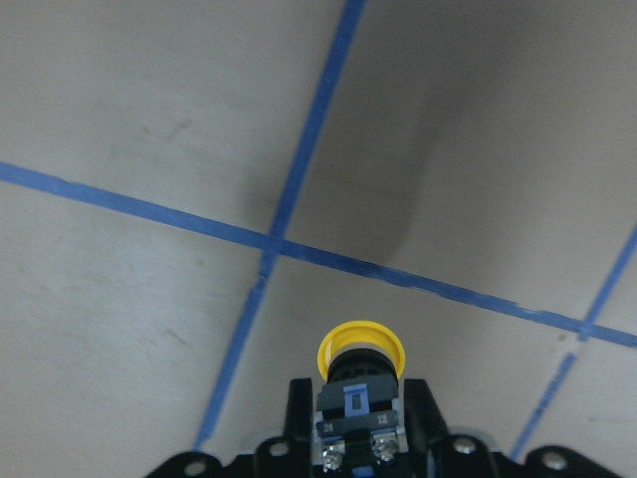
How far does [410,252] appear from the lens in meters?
0.330

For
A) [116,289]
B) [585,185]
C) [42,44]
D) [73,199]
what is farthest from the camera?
[585,185]

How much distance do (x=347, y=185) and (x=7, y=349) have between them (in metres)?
0.239

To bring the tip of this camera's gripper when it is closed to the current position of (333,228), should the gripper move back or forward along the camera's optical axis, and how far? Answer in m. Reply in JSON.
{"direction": "forward", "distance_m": 0.149}

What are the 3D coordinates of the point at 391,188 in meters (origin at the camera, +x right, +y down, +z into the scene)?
(0.047, -0.035, 0.307)

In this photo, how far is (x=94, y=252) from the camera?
279 millimetres

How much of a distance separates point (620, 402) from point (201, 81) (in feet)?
1.572

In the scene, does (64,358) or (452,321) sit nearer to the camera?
(64,358)

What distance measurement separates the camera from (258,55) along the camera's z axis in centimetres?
25.8

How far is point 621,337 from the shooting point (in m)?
0.414

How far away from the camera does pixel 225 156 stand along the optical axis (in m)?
0.275

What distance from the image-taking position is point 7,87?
237 mm

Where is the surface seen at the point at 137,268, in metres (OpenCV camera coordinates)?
(-0.115, 0.017, 0.289)

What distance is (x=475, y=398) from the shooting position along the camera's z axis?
15.87 inches

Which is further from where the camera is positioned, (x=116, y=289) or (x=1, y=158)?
(x=116, y=289)

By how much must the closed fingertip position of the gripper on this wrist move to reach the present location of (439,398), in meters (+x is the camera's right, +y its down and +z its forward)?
(0.088, 0.077, 0.233)

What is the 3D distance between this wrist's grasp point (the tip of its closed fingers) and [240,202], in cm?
16.4

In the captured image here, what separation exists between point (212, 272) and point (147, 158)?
0.269 feet

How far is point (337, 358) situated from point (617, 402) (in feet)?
1.335

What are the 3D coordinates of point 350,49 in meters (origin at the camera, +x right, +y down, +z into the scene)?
(0.017, -0.111, 0.268)

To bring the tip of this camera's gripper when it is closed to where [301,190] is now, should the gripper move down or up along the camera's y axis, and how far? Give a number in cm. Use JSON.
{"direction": "up", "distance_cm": 8.9}

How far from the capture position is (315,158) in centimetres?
28.8

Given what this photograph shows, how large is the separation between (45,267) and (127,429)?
13.7 cm

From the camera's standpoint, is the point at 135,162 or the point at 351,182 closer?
the point at 135,162

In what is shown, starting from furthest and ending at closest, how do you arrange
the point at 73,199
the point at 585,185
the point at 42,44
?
1. the point at 585,185
2. the point at 73,199
3. the point at 42,44

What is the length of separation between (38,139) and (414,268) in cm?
24.9

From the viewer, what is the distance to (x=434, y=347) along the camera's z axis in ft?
1.211
